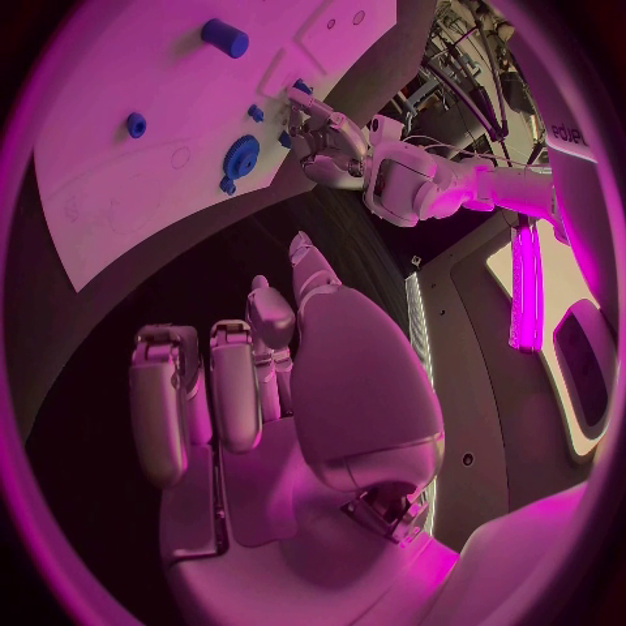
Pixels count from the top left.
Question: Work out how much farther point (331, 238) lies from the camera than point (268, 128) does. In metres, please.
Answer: Looks like 1.126m.

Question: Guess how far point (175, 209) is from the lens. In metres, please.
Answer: It's 0.176m away.

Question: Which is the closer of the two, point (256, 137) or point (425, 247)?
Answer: It looks like point (256, 137) is nearer.

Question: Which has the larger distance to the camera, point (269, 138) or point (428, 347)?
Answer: Point (428, 347), it's more distant.

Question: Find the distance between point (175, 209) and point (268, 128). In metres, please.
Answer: I get 0.164m.

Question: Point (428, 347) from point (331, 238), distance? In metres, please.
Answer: I get 1.334m.

